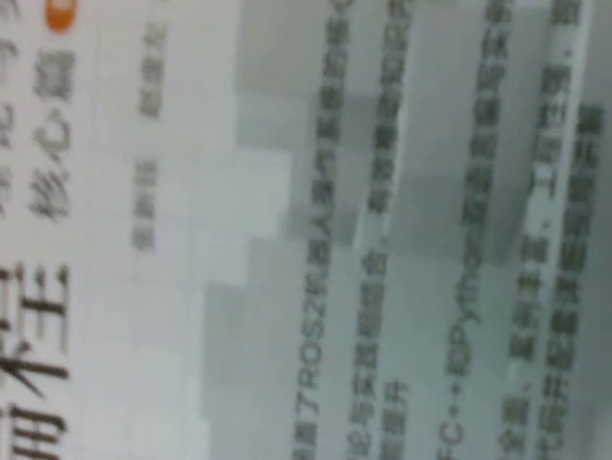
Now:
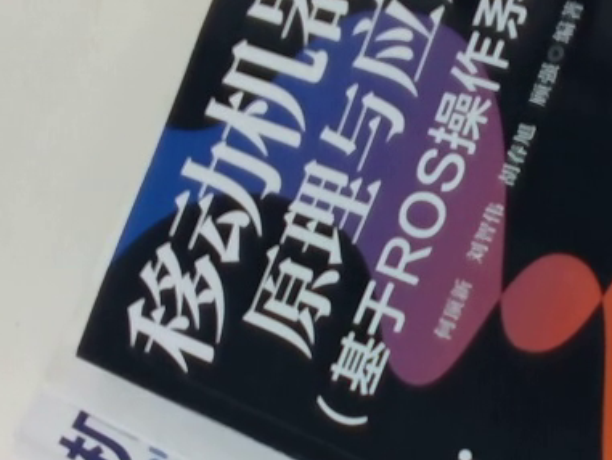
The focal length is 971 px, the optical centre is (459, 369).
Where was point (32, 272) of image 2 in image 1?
out of view
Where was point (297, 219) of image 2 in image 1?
out of view
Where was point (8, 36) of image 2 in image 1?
out of view
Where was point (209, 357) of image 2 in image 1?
out of view
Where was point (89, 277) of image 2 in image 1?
out of view
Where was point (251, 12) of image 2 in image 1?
out of view
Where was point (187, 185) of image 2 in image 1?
out of view
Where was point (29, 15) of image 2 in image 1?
out of view
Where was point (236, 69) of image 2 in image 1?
out of view
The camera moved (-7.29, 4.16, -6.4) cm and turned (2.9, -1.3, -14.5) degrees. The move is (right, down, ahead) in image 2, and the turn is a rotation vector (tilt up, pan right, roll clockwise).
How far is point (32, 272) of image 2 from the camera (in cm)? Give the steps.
Same point in image 1: out of view, so can't triangulate
Depth by eye ≈ 33.5 cm
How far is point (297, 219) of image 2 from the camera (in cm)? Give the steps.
Same point in image 1: out of view, so can't triangulate
Depth by eye ≈ 25.7 cm
